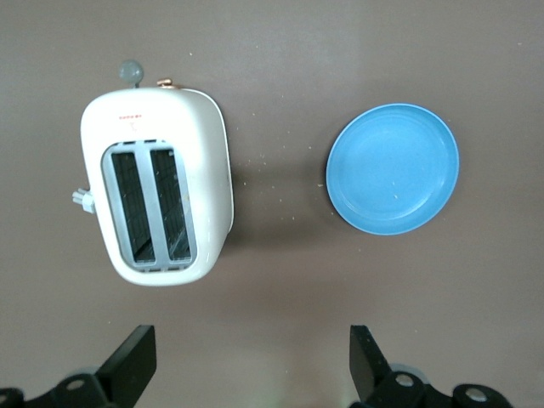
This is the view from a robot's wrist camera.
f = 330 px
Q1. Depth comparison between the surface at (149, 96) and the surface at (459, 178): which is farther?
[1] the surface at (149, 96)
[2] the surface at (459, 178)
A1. [2] the surface at (459, 178)

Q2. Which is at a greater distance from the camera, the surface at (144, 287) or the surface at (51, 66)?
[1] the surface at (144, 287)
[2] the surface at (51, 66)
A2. [1] the surface at (144, 287)

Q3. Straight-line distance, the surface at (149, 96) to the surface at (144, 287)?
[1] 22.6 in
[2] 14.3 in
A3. [2] 14.3 in

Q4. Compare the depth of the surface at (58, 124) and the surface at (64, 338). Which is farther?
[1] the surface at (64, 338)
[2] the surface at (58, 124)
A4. [1] the surface at (64, 338)

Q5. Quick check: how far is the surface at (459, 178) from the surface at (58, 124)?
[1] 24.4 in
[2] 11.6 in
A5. [1] 24.4 in

